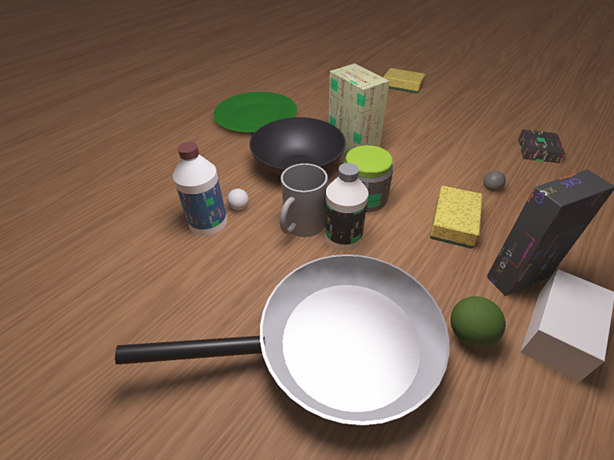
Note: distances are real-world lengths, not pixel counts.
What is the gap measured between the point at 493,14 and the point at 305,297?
5.137 feet

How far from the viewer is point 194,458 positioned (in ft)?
1.369

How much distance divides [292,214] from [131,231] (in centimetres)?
29.6

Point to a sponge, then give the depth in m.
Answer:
(457,217), 0.634 m

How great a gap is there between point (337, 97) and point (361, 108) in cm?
7.6

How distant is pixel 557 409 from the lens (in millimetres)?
449

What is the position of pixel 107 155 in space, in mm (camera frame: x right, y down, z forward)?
(-449, -169, 843)

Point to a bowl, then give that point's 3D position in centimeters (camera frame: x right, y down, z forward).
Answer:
[297, 144], at (-2.1, -19.1, 83.6)

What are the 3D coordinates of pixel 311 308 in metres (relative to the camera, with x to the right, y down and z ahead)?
(0.006, 0.115, 0.548)

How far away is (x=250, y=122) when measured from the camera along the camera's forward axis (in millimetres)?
930

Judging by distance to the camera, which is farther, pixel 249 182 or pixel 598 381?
pixel 249 182

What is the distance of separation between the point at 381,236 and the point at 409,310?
0.521 ft

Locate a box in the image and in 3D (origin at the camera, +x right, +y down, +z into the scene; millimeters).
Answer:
(358, 105), at (98, -239, 716)

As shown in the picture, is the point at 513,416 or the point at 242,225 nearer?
the point at 513,416

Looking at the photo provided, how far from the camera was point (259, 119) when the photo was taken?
940mm

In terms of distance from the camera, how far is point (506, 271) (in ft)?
1.790

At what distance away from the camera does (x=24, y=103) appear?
102.7cm

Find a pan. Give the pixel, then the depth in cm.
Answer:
[338,340], 51.1 cm

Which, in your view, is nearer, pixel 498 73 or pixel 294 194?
pixel 294 194

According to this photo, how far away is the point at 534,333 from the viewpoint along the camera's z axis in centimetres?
47.2

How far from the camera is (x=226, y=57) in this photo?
1.236 metres
